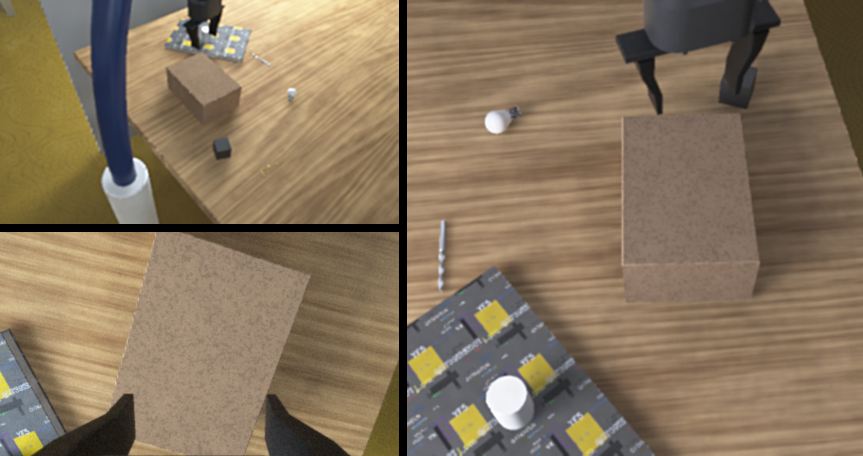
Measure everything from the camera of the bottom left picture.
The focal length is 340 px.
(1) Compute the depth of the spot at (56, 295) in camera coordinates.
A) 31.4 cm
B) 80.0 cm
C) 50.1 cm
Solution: A) 31.4 cm
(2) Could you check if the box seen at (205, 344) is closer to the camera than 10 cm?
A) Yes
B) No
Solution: B) No
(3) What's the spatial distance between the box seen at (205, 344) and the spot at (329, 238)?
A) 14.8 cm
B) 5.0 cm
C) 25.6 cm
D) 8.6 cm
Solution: A) 14.8 cm
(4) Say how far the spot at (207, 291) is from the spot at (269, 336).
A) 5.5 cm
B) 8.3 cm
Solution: A) 5.5 cm
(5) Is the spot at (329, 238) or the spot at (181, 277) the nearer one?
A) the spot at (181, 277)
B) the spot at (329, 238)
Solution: A) the spot at (181, 277)
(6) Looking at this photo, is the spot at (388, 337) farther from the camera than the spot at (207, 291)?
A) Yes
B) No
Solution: A) Yes
